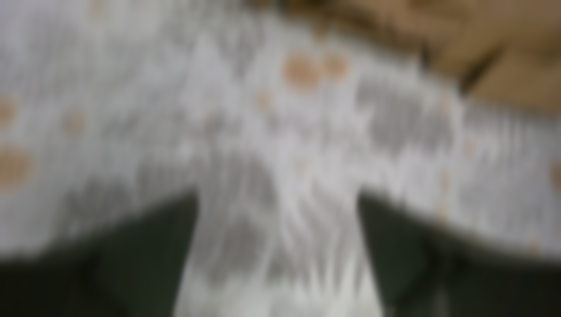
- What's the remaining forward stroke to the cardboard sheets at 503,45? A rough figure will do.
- 8 inches
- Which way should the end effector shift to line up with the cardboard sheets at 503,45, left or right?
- Right
